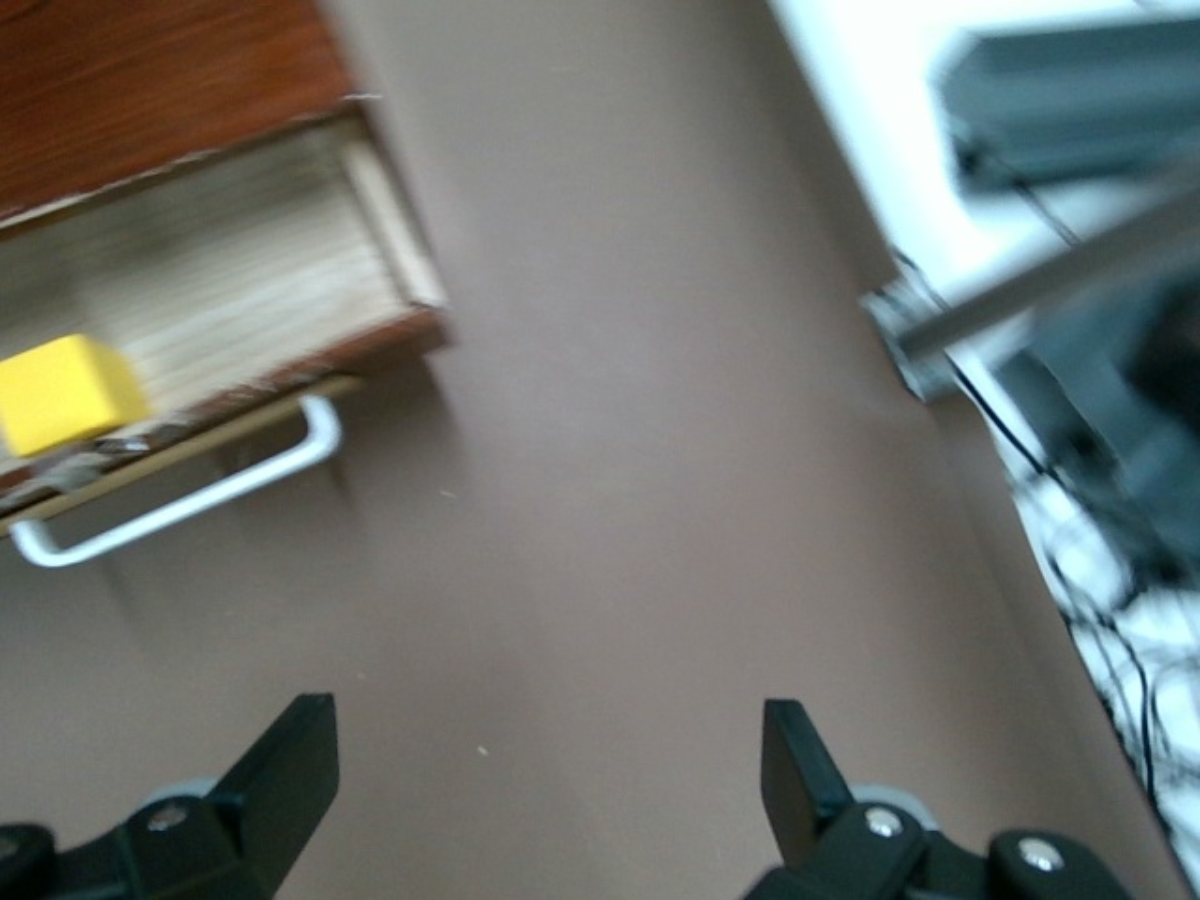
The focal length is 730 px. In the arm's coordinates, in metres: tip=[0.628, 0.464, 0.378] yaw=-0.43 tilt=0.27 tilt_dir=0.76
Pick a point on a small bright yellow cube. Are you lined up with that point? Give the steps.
Small bright yellow cube: pixel (68, 389)
Spot straight below the gripper: (535, 600)
Gap right in the picture ≈ -0.238 m
Gap up in the picture ≈ 0.120 m
Picture right, in the arm's axes = (cos(yaw), sin(yaw)) = (cos(-0.43), sin(-0.43)) = (0.909, -0.417)
Picture up, in the arm's axes = (-sin(yaw), cos(yaw)) = (0.417, 0.909)
Move = gap right × picture right + gap up × picture up = -0.238 × (0.909, -0.417) + 0.120 × (0.417, 0.909) = (-0.166, 0.208) m
New position = tip + move = (0.628, 0.464) + (-0.166, 0.208) = (0.462, 0.672) m
Length of the move = √((-0.166)² + 0.208²) = 0.266 m
Lined up (within 0.02 m)? 0.266 ≥ 0.02, so no
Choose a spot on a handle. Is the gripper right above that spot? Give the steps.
Handle: pixel (30, 535)
Spot straight below the gripper: (535, 600)
Gap right in the picture ≈ -0.262 m
Gap up in the picture ≈ 0.047 m
Picture right, in the arm's axes = (cos(yaw), sin(yaw)) = (cos(-0.43), sin(-0.43)) = (0.909, -0.417)
Picture up, in the arm's axes = (-sin(yaw), cos(yaw)) = (0.417, 0.909)
Move = gap right × picture right + gap up × picture up = -0.262 × (0.909, -0.417) + 0.047 × (0.417, 0.909) = (-0.219, 0.152) m
New position = tip + move = (0.628, 0.464) + (-0.219, 0.152) = (0.409, 0.616) m
Length of the move = √((-0.219)² + 0.152²) = 0.267 m
Lined up (within 0.02 m)? 0.267 ≥ 0.02, so no
